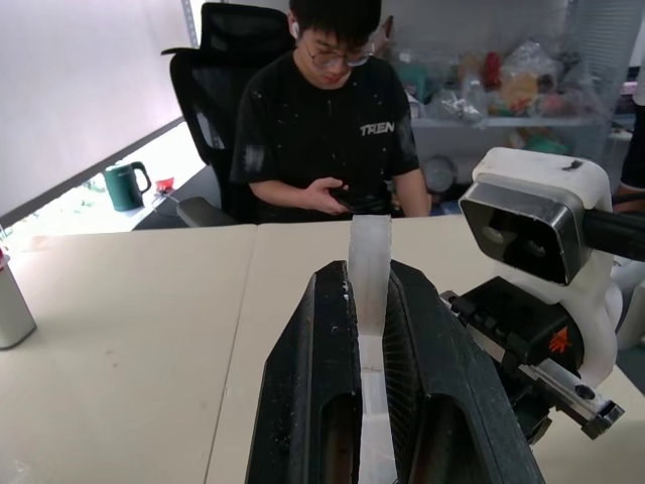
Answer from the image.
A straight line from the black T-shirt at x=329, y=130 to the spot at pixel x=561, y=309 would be 33 inches long.
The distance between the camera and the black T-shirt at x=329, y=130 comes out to 37 inches.
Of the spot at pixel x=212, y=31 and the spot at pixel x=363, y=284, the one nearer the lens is the spot at pixel x=363, y=284.
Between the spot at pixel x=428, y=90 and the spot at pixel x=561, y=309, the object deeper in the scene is the spot at pixel x=428, y=90.
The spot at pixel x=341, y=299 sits 3 inches from the camera.
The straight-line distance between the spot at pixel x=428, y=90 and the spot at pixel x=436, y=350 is 62 inches.
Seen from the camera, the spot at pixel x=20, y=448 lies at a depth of 13 inches.
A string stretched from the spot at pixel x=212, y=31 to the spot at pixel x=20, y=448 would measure 42 inches.
